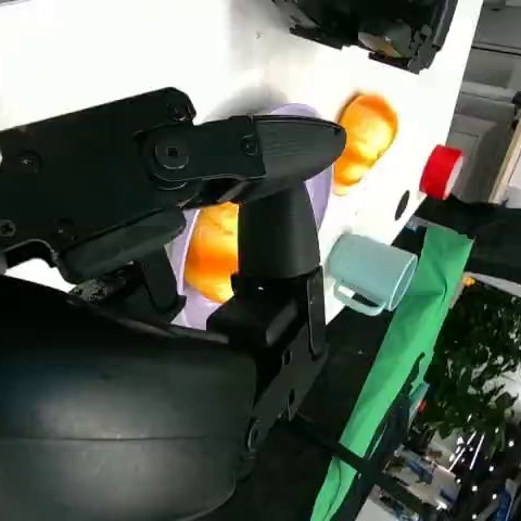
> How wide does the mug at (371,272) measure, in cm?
10.9 centimetres wide.
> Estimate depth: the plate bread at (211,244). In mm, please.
Roughly 277 millimetres from the viewpoint.
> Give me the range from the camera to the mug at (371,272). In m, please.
It's roughly 0.524 metres from the lens.
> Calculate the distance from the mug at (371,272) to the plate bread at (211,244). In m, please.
Around 0.299 metres.
